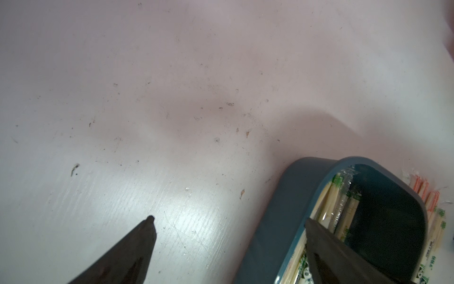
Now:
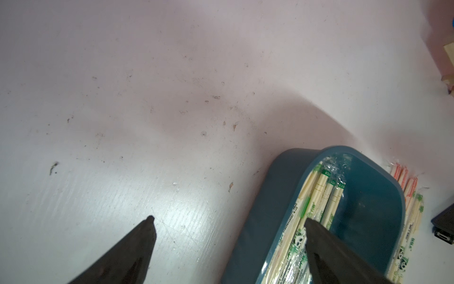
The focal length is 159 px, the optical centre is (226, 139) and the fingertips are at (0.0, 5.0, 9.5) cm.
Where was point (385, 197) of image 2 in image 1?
[404, 211]
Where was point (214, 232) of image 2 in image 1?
[225, 239]
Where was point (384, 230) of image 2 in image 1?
[403, 247]
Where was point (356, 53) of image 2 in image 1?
[374, 61]
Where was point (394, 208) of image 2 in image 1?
[414, 222]
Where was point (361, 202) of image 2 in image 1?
[378, 215]
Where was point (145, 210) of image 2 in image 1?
[157, 214]
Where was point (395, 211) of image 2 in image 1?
[414, 227]
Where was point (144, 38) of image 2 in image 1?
[163, 46]
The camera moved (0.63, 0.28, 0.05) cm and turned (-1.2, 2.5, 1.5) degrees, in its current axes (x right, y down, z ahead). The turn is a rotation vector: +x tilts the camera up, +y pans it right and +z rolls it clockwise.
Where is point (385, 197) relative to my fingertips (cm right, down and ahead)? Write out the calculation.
Same point in image 1: (404, 211)
Lens distortion: small
Without the rotation = (404, 211) rotated by (1.2, -2.5, -1.5) degrees = (389, 200)
Disparity in x = 389 - 385 = 4 px, too small to triangulate
Depth ≈ 19.9 cm
Right of the camera ≈ 19.9 cm
Down from the camera ≈ 6.8 cm
From the fingertips = (right, down, depth) - fingertips = (19.9, 6.8, 19.9) - (0.0, 5.0, 9.5) = (19.9, 1.8, 10.4) cm
Between the fingers? no
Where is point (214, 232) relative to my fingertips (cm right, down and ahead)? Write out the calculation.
Same point in image 1: (225, 239)
Lens distortion: small
Without the rotation = (225, 239) rotated by (1.2, -2.5, -1.5) degrees = (221, 235)
Disparity in x = 221 - 214 = 7 px, too small to triangulate
Depth ≈ 17.6 cm
Right of the camera ≈ -1.3 cm
Down from the camera ≈ 9.6 cm
From the fingertips = (right, down, depth) - fingertips = (-1.3, 9.6, 17.6) - (0.0, 5.0, 9.5) = (-1.3, 4.6, 8.1) cm
Between the fingers? no
